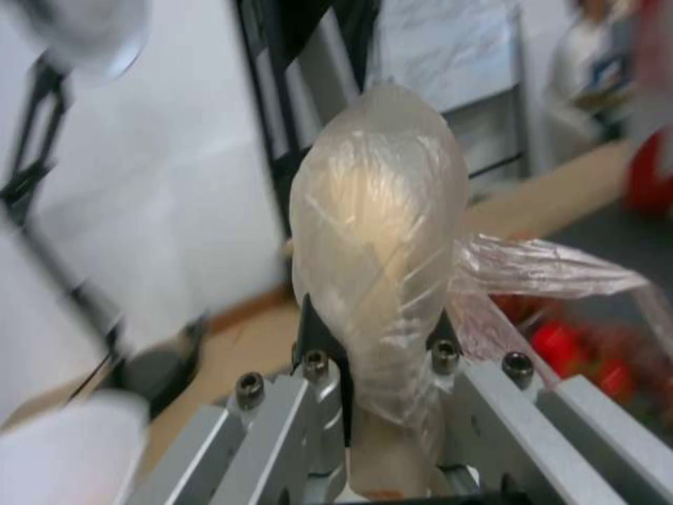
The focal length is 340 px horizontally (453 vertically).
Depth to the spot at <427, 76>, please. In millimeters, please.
2602mm.
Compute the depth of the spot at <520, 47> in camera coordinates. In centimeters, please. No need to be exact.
281cm.
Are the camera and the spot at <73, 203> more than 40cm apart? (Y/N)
Y.
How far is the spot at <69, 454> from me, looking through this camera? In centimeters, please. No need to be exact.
30cm.
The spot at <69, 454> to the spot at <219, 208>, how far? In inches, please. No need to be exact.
14in.
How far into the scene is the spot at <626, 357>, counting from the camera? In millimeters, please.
290mm.
